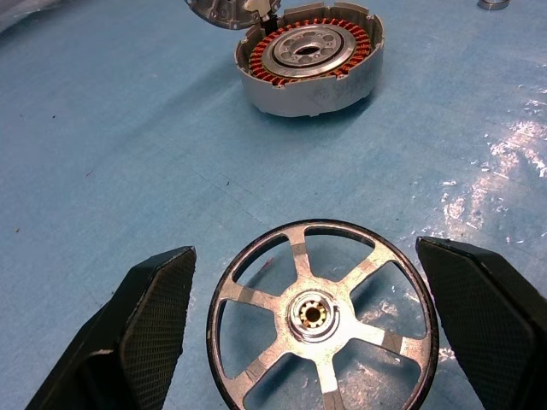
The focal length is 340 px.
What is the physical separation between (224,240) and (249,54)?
0.134 m

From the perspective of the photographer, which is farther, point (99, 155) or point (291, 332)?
point (99, 155)

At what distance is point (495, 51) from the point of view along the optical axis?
216mm

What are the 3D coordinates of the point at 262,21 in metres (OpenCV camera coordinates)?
(-0.008, -0.128, 0.232)

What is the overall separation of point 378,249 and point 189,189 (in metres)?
0.118

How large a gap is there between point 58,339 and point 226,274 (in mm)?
100

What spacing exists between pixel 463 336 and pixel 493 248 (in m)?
0.089

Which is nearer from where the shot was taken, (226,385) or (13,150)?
(226,385)

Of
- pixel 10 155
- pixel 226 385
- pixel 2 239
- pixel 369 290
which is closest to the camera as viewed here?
pixel 226 385

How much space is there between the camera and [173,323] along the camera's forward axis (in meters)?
0.087

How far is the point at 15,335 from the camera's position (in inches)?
6.80

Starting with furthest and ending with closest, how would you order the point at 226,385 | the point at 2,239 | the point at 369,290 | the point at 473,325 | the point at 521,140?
the point at 2,239
the point at 521,140
the point at 369,290
the point at 226,385
the point at 473,325

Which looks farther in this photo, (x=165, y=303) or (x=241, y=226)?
(x=241, y=226)

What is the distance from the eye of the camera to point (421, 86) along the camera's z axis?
0.212 meters

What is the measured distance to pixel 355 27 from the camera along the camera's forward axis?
21.7cm

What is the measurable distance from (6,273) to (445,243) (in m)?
0.230

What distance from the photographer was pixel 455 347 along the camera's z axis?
0.281ft

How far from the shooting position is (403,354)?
11.3cm

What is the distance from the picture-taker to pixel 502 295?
67mm

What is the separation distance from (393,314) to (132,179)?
0.170m

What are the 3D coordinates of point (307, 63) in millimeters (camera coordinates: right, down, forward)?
(20, -86, 203)

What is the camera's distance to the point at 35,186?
227 mm

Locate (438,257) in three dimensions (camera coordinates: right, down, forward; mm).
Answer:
(46, 14, 92)
